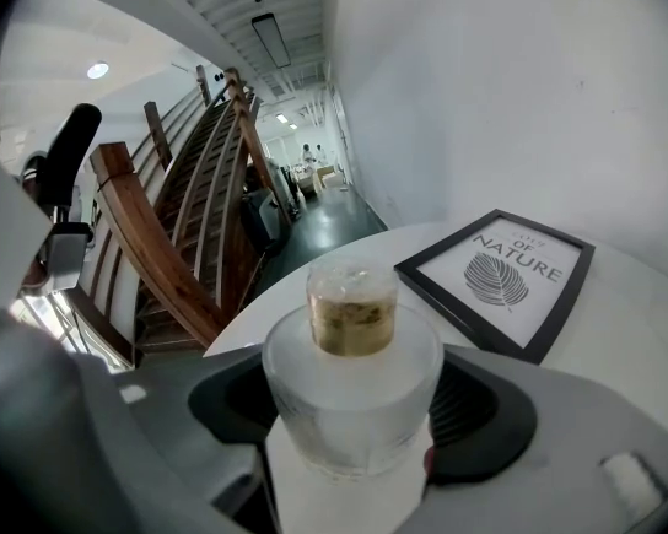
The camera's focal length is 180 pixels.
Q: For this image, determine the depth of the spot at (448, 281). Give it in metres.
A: 0.150
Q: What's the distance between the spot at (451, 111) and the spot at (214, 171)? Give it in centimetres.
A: 166.0
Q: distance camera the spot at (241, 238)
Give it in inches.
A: 65.4
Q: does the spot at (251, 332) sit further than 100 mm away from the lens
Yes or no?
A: yes
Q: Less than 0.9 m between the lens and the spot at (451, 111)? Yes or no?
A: yes
